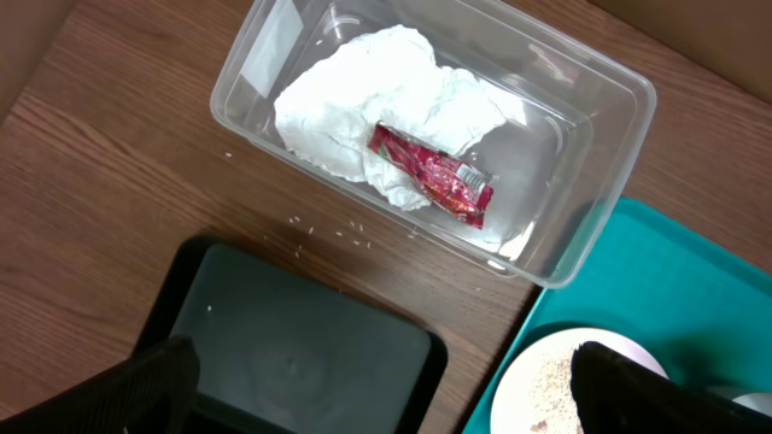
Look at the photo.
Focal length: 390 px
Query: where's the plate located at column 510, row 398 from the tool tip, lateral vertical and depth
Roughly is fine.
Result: right 123 mm, down 262 mm and forward 201 mm
